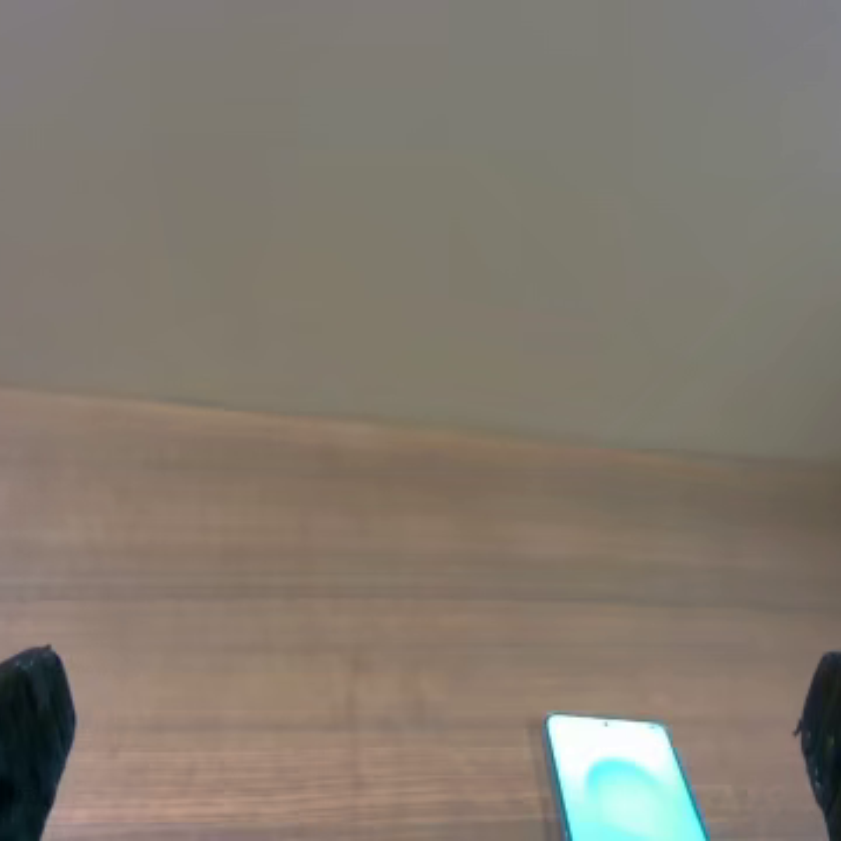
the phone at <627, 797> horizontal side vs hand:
Right
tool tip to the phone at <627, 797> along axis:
17.7 centimetres
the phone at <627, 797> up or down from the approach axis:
Down
